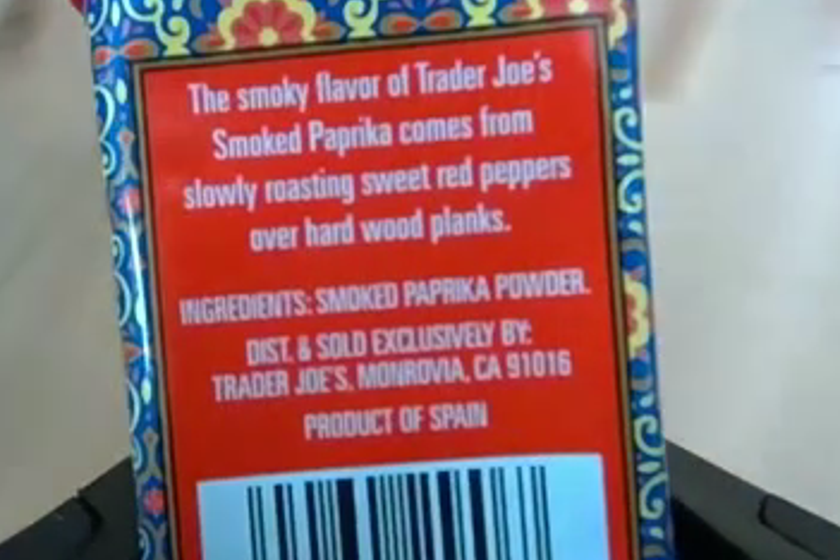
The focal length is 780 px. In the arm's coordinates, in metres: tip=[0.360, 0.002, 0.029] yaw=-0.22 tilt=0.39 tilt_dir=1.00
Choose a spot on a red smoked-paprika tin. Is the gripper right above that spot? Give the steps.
Red smoked-paprika tin: at (379, 333)
Spot straight below the gripper: (399, 428)
Error right in the image ≈ -0.012 m
Error up in the image ≈ 0.015 m
Image right, in the arm's axes = (cos(yaw), sin(yaw)) = (cos(-0.22), sin(-0.22)) = (0.976, -0.218)
Image up, in the arm's axes = (-sin(yaw), cos(yaw)) = (0.218, 0.976)
Move = error right * image right + error up * image up = -0.012 * (0.976, -0.218) + 0.015 * (0.218, 0.976) = (-0.008, 0.017) m
Goal = tip + move = (0.360, 0.002) + (-0.008, 0.017) = (0.352, 0.019) m
Distance to move = sqrt((-0.008)^2 + 0.017^2) = 0.019 m
Lined up (within 0.02 m)? 0.019 < 0.02, so yes
